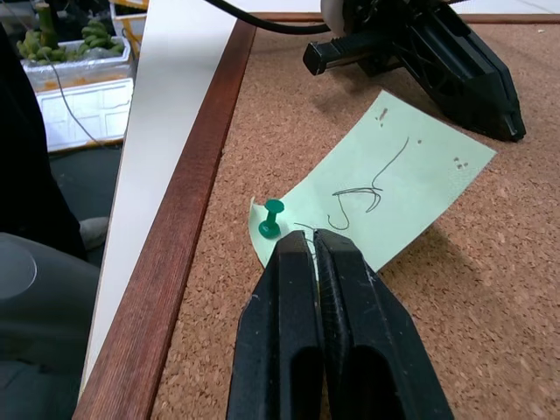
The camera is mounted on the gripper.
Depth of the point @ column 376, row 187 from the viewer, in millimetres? Approx. 123 millimetres.
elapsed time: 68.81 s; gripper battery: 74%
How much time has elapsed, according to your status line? 68.81 s
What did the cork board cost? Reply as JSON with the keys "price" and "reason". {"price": null, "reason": "I can't tell what the board cost from a photo."}
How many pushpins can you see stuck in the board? Just one
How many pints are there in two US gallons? 16 pints
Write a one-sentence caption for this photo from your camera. A pale green note with pen marks is pinned to a wood-framed cork board beneath the robot's black gripper.
